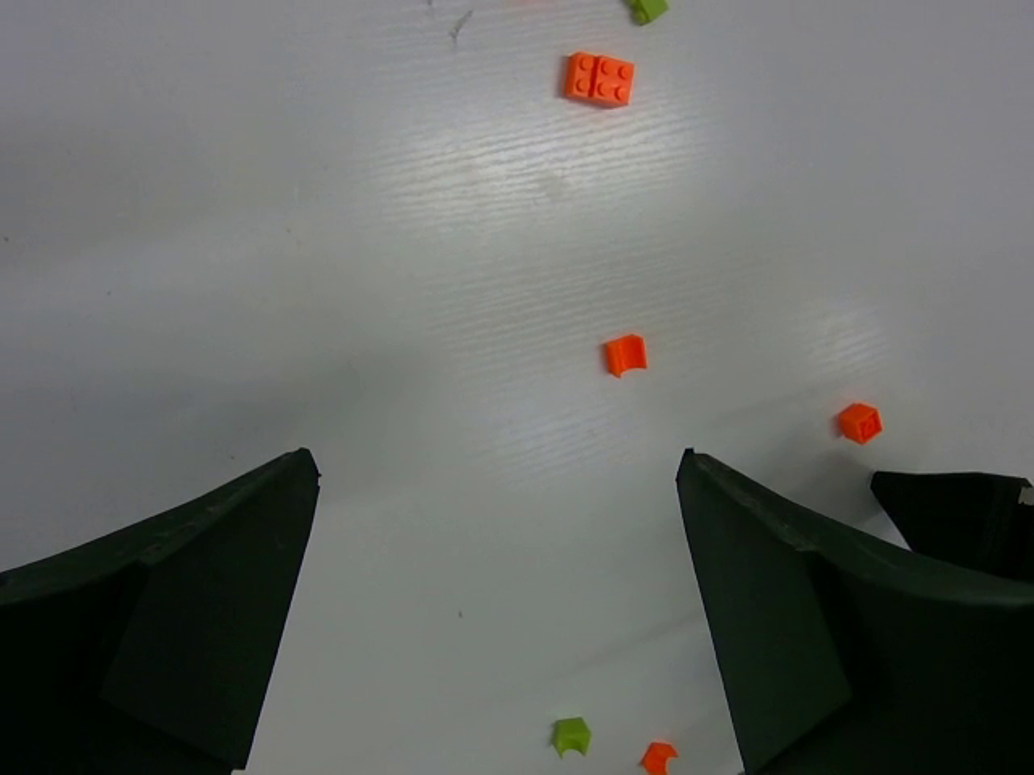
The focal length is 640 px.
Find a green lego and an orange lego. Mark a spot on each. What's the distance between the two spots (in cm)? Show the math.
Green lego: pixel (572, 735), depth ≈ 34.7 cm
Orange lego: pixel (860, 420), depth ≈ 35.2 cm
Difference across the image ≈ 23.7 cm
Depth difference = 35.2 − 34.7 = 0.5 cm
Distance = √(difference across the image² + depth difference²) = √(23.7² + 0.5²) = 23.7 cm
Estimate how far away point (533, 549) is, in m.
0.32
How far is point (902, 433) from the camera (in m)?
0.38
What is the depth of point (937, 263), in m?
0.35
